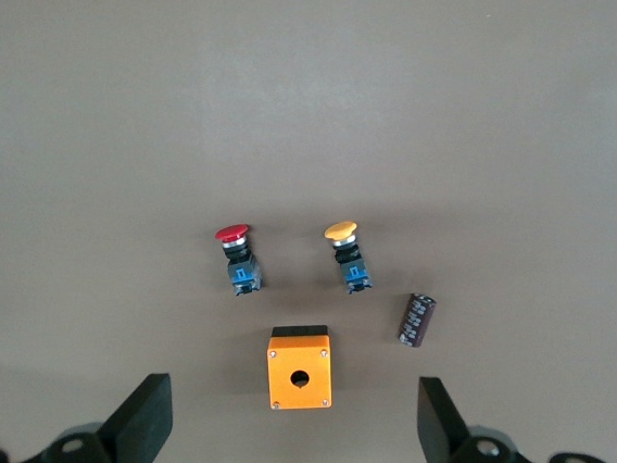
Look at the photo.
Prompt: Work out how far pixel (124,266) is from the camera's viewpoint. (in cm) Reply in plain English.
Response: The distance from the camera to pixel (124,266) is 53.0 cm.

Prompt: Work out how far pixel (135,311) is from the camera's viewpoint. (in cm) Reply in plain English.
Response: The distance from the camera to pixel (135,311) is 54.1 cm.

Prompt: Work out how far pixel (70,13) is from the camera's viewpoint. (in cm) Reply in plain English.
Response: The distance from the camera to pixel (70,13) is 47.2 cm.

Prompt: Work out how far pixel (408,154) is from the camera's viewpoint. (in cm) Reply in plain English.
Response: The distance from the camera to pixel (408,154) is 49.8 cm.

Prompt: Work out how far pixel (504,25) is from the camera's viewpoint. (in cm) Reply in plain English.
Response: The distance from the camera to pixel (504,25) is 46.7 cm.

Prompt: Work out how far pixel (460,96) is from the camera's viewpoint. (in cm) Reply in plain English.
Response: The distance from the camera to pixel (460,96) is 48.4 cm.

